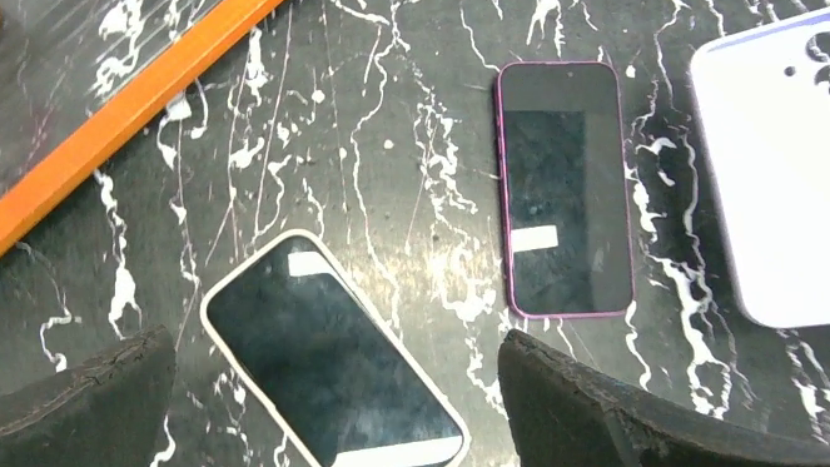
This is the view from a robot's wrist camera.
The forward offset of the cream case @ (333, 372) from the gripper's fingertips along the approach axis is 0.06 m.
